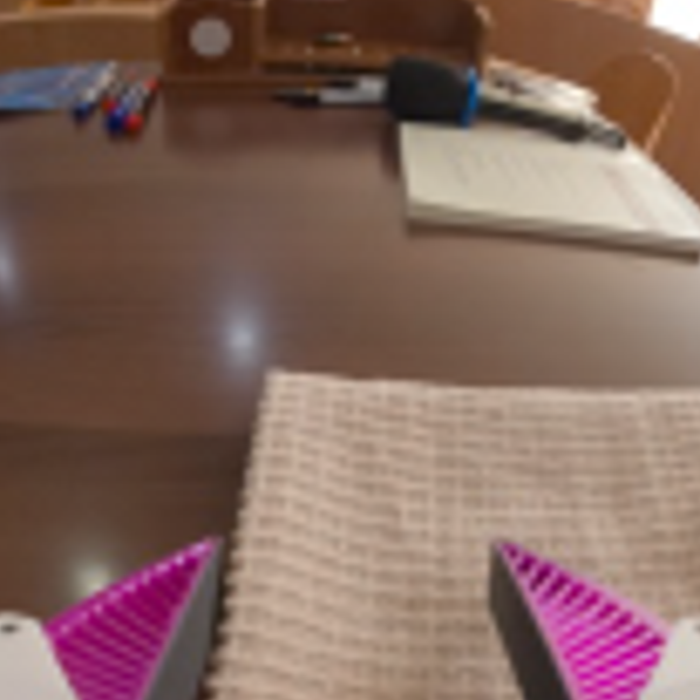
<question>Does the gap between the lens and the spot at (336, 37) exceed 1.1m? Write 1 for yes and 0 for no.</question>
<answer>0</answer>
